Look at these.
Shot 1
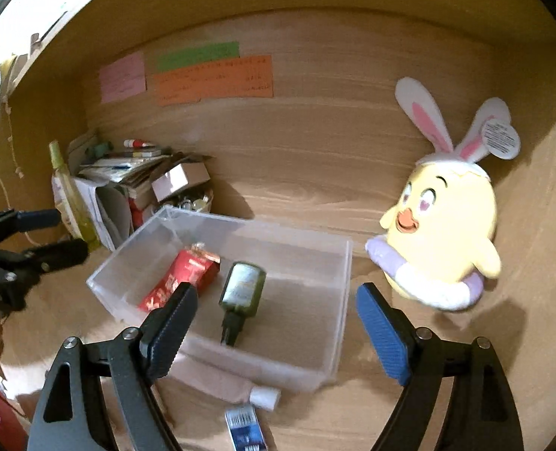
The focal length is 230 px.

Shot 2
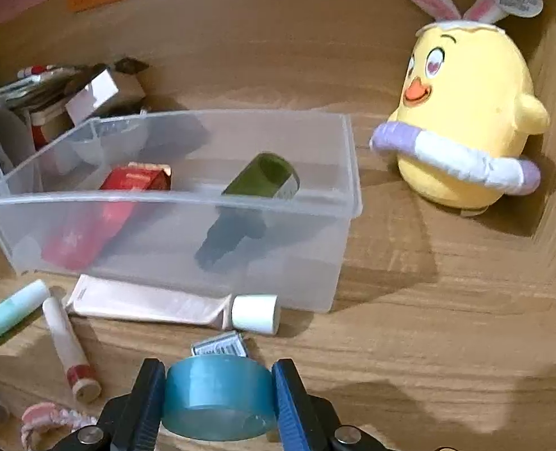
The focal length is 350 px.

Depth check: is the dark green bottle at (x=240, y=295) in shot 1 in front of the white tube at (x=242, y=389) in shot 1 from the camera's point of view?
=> no
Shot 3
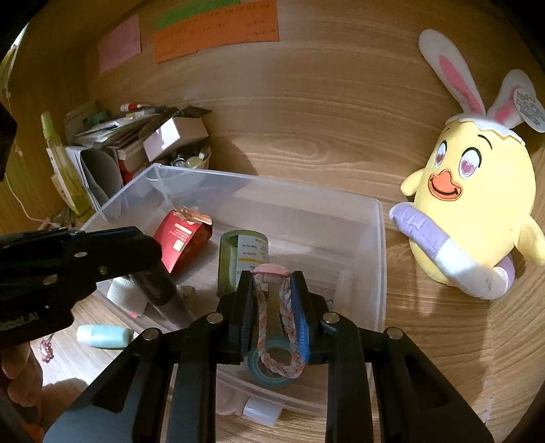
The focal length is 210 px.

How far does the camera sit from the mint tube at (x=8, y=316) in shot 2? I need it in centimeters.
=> Estimated at 17.6 centimetres.
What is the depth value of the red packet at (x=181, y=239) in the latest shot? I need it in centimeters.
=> Around 20.3 centimetres.
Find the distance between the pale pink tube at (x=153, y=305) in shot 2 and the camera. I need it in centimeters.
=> Estimated at 19.1 centimetres.
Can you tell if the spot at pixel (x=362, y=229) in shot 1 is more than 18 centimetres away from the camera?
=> yes
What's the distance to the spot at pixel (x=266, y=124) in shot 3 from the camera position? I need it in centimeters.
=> Estimated at 26.6 centimetres.
